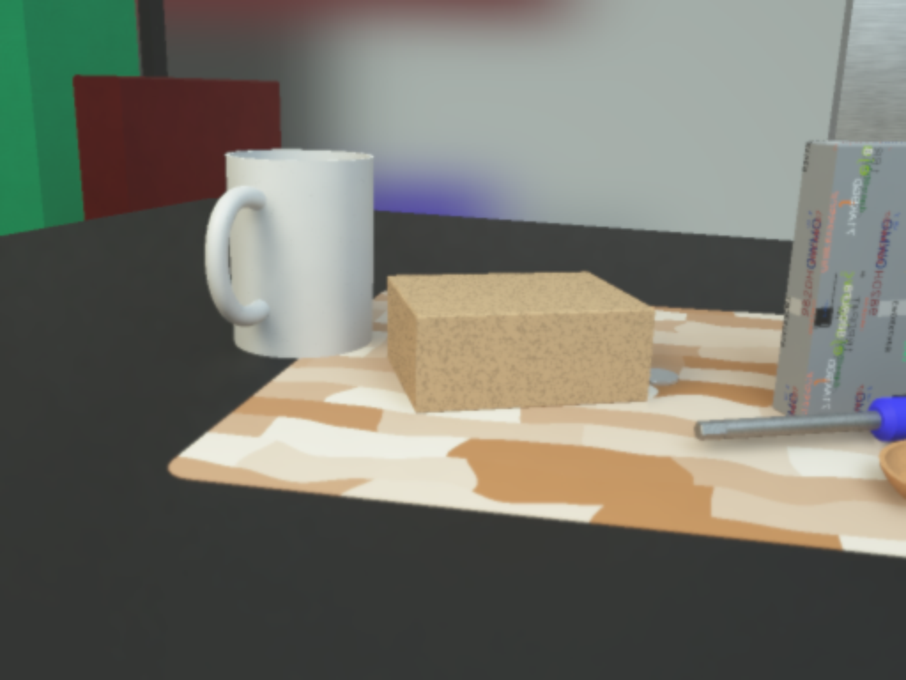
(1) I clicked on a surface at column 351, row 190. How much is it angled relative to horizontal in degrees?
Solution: About 90°.
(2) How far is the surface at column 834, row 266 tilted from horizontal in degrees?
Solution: About 90°.
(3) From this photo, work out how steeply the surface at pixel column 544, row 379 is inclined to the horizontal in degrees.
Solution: About 90°.
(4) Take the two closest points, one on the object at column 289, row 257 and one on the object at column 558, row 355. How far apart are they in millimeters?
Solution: About 21 mm.
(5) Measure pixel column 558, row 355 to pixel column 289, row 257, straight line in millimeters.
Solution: About 140 mm.
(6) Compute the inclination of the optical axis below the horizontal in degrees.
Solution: About 16°.
